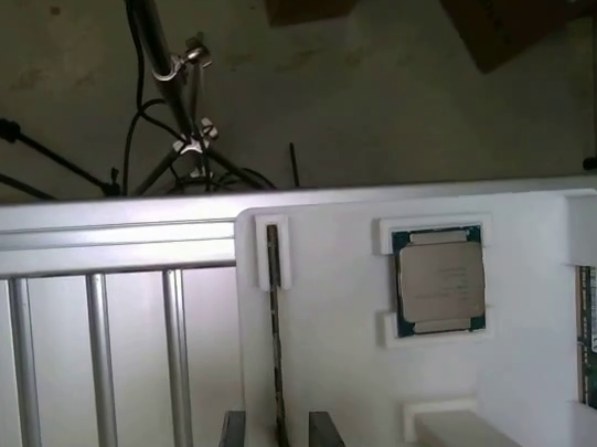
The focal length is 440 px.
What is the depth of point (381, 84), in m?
1.08
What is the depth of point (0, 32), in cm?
103.1
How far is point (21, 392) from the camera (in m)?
0.22
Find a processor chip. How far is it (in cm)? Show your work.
Pixel: (439, 268)
Endpoints: (435, 230), (443, 331)
Span in pixels = √((443 - 435)² + (331 - 230)²) = 101 px
Real span ≈ 5.0 cm
Depth = focal length × real span / span in pixels = 440 × 5.0 / 101 = 21.8 cm
